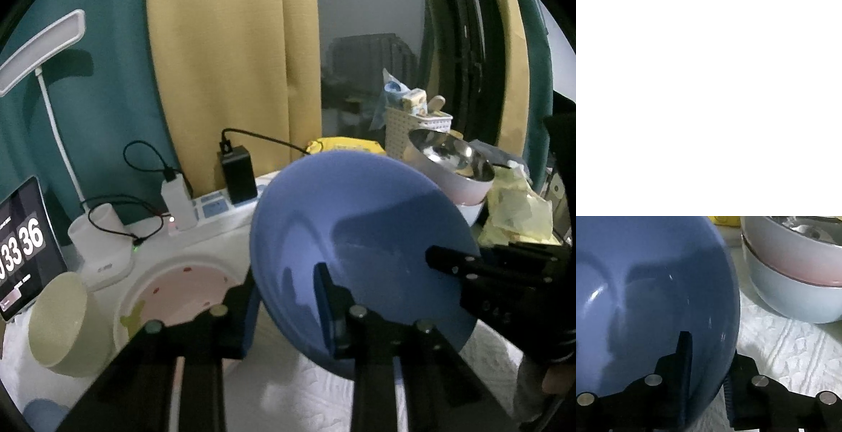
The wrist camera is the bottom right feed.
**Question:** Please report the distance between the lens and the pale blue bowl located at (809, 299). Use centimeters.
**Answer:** 12.3 centimeters.

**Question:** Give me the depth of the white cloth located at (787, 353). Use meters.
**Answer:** 0.164 meters.

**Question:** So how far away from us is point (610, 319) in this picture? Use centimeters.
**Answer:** 17.2 centimeters.

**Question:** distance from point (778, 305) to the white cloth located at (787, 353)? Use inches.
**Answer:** 1.6 inches.

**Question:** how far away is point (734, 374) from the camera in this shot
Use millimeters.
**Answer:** 87 millimeters.

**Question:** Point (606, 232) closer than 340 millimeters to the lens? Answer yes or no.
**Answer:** Yes.

